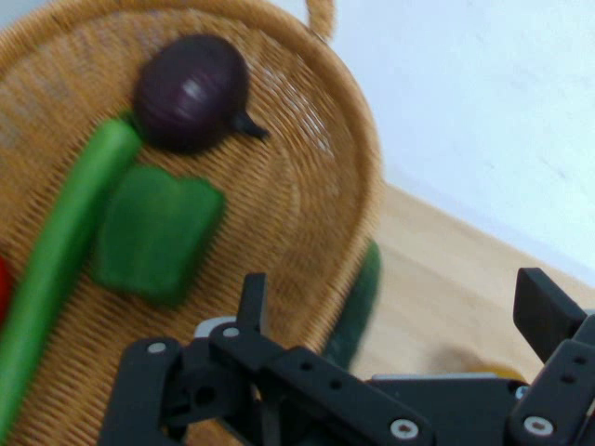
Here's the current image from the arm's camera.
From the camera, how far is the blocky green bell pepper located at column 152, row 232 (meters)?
0.313 meters
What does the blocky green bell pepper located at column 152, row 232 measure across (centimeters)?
5.8 centimeters
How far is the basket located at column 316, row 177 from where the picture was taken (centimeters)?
39.1 centimeters
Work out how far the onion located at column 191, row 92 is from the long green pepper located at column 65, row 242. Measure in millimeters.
119 millimeters
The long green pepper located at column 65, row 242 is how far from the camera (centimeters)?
34.6 centimeters
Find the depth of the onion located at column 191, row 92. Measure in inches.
13.2 inches
